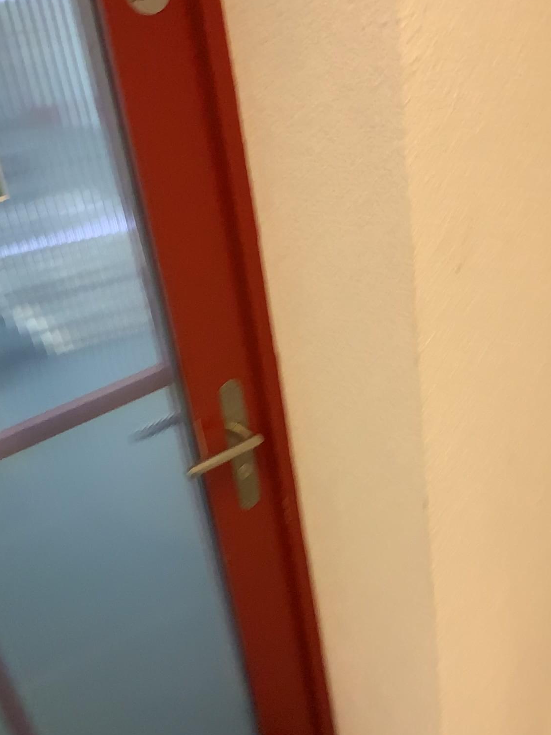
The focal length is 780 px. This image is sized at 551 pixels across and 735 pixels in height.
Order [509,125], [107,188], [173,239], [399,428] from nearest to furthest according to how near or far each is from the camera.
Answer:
[509,125] → [399,428] → [173,239] → [107,188]

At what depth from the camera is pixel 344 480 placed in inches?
44.2

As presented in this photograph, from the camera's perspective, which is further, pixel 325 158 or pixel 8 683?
pixel 8 683

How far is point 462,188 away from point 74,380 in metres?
0.90

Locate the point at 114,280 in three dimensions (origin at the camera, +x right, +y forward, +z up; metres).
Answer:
(-0.44, 2.15, 0.24)

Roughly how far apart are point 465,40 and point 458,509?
22.3 inches

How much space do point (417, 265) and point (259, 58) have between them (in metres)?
0.31

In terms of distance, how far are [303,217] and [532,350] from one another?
13.6 inches

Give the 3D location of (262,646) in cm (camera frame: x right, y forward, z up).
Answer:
(-2, 139, -50)

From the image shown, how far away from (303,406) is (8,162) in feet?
1.68

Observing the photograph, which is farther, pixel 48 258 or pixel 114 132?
pixel 48 258

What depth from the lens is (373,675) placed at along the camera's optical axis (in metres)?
1.30

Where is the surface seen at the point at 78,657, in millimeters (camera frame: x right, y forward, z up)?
(-304, 1191, -446)

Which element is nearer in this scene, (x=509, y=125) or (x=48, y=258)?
(x=509, y=125)

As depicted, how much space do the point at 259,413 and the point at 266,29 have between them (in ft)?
1.80

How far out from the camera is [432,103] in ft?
2.56

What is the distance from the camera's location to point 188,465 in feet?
3.85

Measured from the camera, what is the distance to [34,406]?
4.47 feet

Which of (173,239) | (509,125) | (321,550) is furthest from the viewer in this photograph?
(321,550)

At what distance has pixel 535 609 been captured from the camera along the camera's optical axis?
4.14ft

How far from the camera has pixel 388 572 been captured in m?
1.11

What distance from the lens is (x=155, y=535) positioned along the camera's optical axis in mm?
1230

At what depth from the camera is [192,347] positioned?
3.58ft
